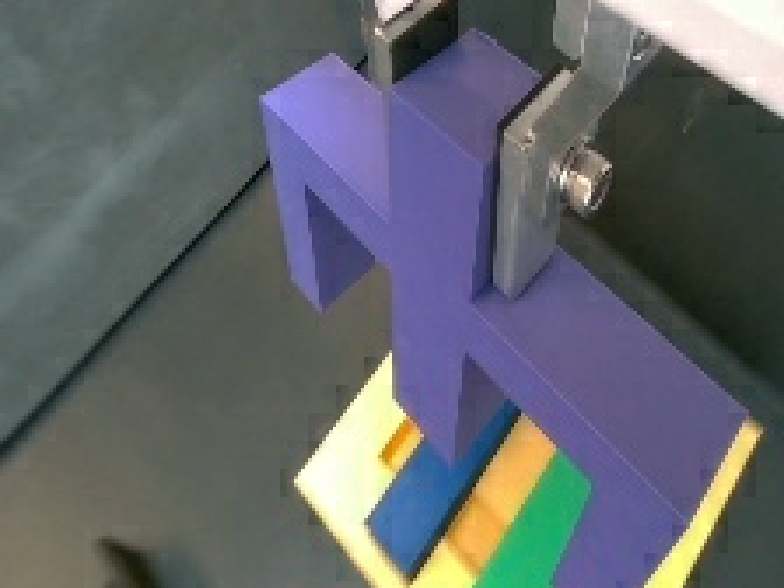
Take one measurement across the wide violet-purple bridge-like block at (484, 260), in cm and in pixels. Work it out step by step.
Real span ≈ 14.6 cm
Endpoints: (315, 63), (695, 507)
Span in the image = √((695 - 315)² + (507 - 63)²) = 584 px
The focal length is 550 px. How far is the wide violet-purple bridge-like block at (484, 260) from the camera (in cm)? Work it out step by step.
Distance = focal length · real span / span in the image = 550 · 14.6 / 584 = 13.8 cm
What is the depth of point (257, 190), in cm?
54.1
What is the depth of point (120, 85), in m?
0.484
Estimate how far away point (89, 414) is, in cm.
47.2
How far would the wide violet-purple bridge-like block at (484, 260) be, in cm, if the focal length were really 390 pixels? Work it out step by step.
Distance = focal length · real span / span in the image = 390 · 14.6 / 584 = 9.8 cm
